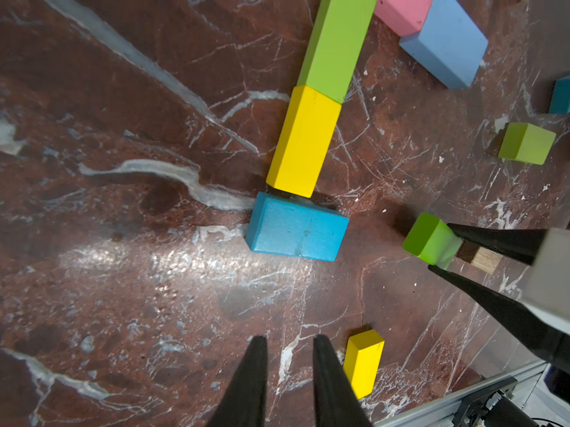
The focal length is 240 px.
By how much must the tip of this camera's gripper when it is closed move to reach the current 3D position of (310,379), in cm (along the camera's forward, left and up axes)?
(11.3, -2.0, -8.5)

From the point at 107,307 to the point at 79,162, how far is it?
0.068 m

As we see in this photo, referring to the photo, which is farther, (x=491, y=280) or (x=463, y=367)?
(x=463, y=367)

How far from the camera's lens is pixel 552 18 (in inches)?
7.74

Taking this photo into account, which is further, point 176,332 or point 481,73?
point 481,73

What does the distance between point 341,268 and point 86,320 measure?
0.509 feet

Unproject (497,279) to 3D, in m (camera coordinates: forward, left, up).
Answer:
(0.312, -0.284, -0.082)

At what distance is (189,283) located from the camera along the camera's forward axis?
5.38 inches

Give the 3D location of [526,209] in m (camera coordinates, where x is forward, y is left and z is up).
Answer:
(0.285, -0.297, 0.005)

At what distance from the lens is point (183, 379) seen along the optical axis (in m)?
0.155

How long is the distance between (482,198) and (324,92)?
0.712ft

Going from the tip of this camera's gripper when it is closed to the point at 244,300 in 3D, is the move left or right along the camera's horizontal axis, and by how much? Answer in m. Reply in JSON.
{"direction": "left", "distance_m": 0.029}

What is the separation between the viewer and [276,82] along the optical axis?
12.3 cm

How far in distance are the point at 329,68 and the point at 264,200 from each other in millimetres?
70

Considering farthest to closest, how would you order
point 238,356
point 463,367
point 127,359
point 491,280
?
point 463,367 → point 491,280 → point 238,356 → point 127,359

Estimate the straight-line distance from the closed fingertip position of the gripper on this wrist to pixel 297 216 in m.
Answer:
0.063

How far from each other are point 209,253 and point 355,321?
0.144m

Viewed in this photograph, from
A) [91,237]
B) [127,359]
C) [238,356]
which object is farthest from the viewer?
[238,356]

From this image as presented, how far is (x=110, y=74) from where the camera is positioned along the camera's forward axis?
0.097 meters

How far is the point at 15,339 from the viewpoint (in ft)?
0.366

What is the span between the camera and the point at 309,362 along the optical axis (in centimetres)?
20.1

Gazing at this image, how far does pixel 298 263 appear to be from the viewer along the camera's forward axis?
16.5cm

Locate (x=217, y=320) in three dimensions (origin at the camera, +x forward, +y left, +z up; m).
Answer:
(0.152, 0.042, -0.063)

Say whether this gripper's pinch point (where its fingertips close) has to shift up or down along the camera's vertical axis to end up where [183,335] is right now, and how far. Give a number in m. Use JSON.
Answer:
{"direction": "down", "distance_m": 0.018}

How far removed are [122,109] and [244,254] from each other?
8.9 centimetres

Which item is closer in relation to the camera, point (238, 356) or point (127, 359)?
point (127, 359)

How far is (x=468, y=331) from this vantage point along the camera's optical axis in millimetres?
322
